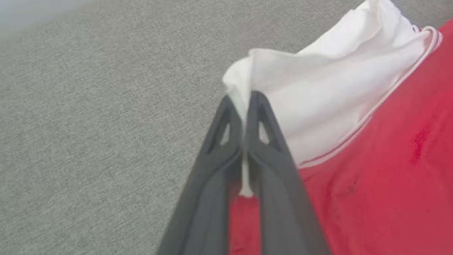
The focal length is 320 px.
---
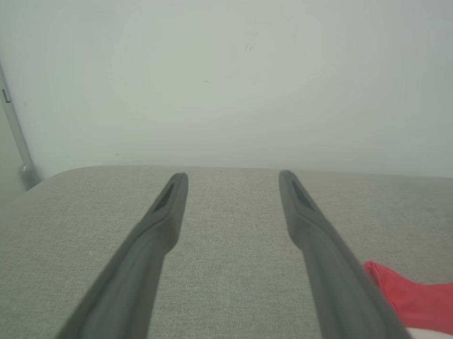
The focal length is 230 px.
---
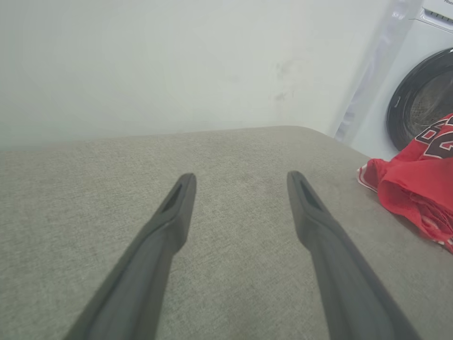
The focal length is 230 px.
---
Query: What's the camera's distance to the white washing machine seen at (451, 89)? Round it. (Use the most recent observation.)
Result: 82 cm
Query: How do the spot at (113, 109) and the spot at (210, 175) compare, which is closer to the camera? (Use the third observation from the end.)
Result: the spot at (210, 175)
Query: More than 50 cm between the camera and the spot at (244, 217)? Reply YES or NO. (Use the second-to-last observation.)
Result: NO
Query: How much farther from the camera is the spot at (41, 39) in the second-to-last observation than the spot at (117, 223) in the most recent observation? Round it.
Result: 39 cm
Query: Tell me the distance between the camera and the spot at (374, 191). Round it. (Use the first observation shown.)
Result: 22 cm
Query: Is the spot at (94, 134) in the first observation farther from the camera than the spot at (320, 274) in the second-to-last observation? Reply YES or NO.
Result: YES
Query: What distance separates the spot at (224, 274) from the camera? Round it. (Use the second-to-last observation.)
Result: 26 cm
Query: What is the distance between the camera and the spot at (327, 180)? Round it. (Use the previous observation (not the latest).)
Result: 47 cm
